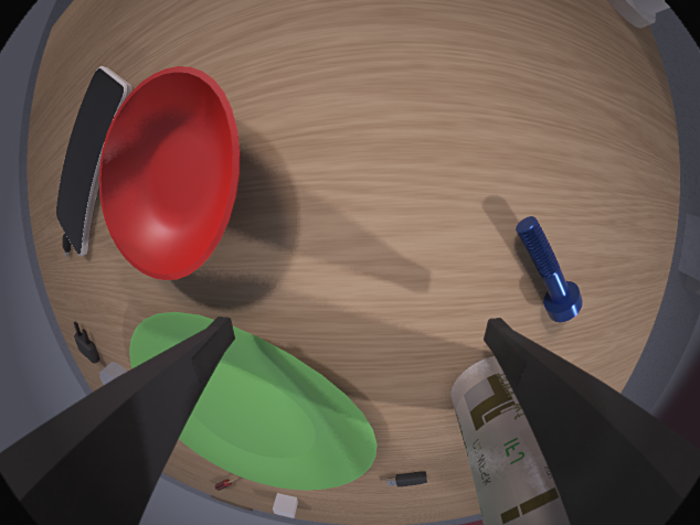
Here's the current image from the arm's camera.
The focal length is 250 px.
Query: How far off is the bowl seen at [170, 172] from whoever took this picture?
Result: Around 4.3 in.
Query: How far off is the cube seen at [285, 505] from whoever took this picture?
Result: Around 8.0 in.
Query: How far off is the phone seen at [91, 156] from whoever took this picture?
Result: Around 4.1 in.
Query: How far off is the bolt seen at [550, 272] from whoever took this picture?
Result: Around 3.7 in.
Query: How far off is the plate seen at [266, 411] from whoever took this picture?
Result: Around 6.0 in.
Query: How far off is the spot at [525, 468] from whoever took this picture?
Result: Around 2.4 in.
